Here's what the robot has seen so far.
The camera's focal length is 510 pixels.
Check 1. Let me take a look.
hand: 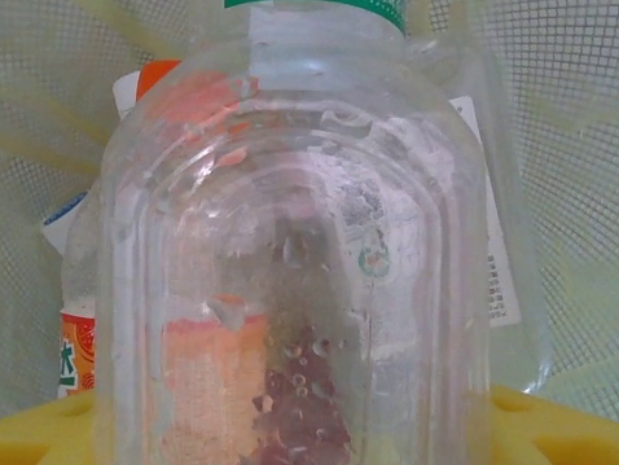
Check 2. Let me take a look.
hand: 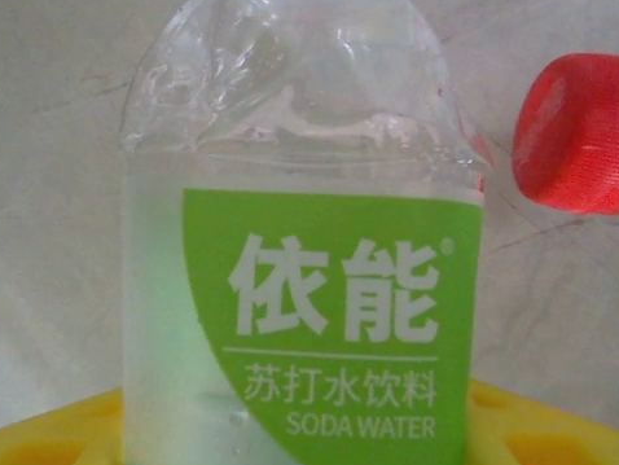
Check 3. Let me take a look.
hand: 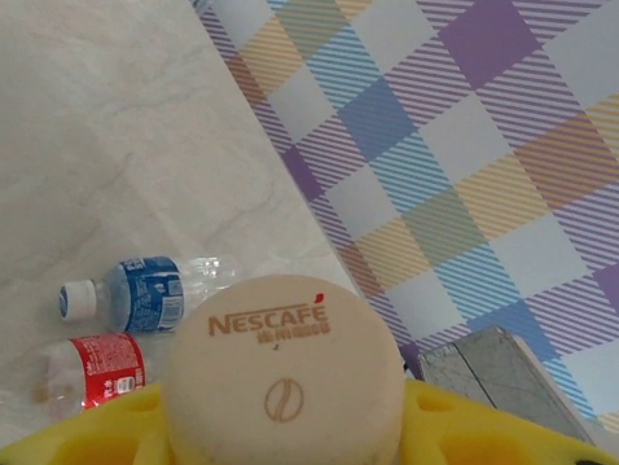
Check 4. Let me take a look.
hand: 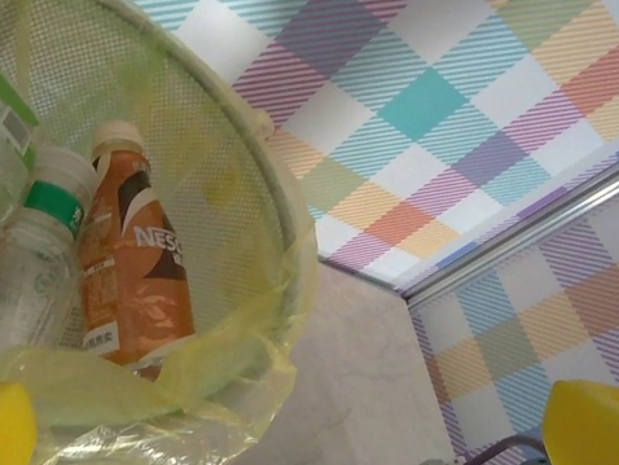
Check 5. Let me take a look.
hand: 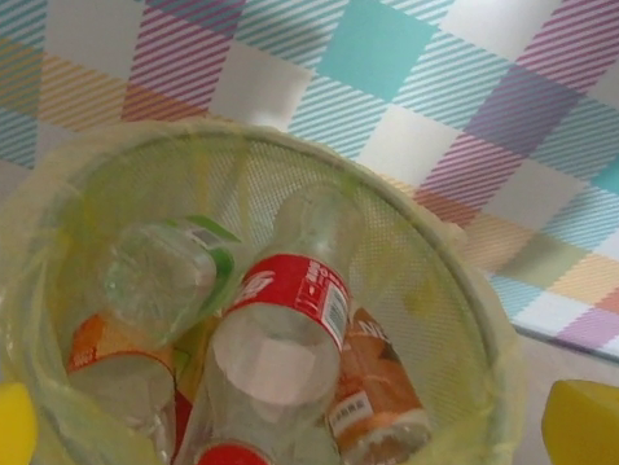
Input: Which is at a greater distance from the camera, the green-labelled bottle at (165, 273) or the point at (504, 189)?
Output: The point at (504, 189) is the more distant one.
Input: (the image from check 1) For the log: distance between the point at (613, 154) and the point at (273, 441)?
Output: Estimated: 161 mm.
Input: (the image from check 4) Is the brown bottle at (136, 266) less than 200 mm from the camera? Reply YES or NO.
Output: NO
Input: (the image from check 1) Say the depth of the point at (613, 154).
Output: About 177 mm from the camera.
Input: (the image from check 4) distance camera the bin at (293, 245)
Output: 288 mm from the camera.
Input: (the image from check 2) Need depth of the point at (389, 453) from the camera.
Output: It's 64 mm away.
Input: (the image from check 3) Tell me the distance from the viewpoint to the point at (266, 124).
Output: It's about 807 mm away.
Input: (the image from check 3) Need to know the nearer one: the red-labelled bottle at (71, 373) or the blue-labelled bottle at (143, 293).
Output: Going with the red-labelled bottle.
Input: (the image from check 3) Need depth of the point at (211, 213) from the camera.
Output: It's about 575 mm away.
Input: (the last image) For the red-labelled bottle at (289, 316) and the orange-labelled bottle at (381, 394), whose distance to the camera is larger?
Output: The orange-labelled bottle is the farther one.
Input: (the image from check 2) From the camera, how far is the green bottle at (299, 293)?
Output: It's 64 mm away.
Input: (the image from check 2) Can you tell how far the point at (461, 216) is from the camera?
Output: Maybe 68 mm.
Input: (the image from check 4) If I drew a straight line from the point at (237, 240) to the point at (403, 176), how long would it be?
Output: Looks like 481 mm.
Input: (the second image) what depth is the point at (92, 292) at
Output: That's 131 mm.
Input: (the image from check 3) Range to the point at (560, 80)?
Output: Looks like 590 mm.
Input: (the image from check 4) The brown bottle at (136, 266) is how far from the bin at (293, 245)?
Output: Around 86 mm, point to point.
